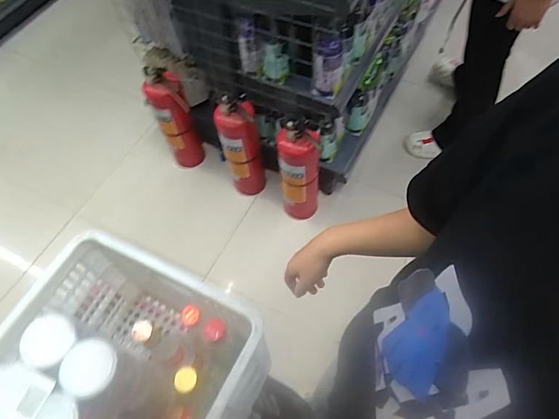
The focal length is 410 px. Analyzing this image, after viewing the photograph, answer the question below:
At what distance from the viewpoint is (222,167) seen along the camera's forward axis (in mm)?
1813

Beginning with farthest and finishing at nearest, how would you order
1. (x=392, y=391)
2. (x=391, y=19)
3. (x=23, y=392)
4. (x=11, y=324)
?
1. (x=391, y=19)
2. (x=11, y=324)
3. (x=23, y=392)
4. (x=392, y=391)

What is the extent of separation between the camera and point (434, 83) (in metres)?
1.765

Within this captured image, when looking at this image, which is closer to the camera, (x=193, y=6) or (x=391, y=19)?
(x=193, y=6)

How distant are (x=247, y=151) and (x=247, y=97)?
181mm

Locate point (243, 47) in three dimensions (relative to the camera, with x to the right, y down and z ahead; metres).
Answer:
(-0.098, -0.446, 1.142)

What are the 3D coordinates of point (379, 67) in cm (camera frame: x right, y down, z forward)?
(34.0, -48.2, 138.8)

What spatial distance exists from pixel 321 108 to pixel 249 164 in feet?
1.073

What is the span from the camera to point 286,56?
1129mm

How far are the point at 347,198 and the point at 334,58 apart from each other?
0.603m

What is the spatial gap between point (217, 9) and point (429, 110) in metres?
1.119

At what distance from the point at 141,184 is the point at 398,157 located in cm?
110.9

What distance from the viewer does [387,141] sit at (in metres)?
1.768

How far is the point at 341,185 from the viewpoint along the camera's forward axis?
152.5 centimetres

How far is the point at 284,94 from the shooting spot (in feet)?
3.982

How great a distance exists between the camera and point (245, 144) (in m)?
1.318

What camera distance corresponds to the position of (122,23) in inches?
53.83

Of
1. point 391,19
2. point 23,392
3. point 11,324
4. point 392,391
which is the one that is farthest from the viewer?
point 391,19

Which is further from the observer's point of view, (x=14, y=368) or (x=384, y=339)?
(x=14, y=368)

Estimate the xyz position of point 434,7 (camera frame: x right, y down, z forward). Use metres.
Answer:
(0.659, -0.860, 1.744)

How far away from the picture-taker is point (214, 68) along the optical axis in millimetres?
1245

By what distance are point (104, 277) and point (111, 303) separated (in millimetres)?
65

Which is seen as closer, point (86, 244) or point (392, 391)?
point (392, 391)
